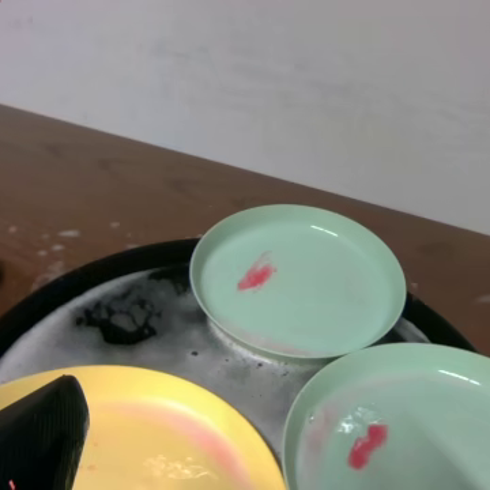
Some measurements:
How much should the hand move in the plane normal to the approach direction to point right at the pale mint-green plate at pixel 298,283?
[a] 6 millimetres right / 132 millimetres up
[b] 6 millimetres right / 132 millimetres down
[b] 6 millimetres right / 132 millimetres down

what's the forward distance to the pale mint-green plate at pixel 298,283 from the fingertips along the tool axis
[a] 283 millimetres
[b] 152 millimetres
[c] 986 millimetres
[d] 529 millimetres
[a] 283 millimetres

